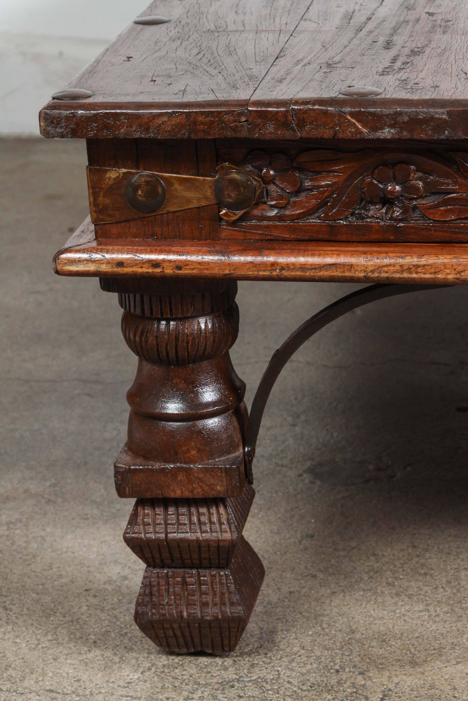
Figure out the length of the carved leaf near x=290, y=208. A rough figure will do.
I make the carved leaf near x=290, y=208 about 7 cm.
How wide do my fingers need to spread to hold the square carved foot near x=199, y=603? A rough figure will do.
Maybe 8 cm.
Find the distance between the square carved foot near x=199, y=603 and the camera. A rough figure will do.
111 cm, roughly.
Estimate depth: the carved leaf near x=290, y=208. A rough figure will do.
The camera is 97 cm from the carved leaf near x=290, y=208.
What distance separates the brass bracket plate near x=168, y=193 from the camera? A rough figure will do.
The depth is 97 cm.
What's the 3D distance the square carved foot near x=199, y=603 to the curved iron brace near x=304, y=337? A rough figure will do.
23 cm or so.
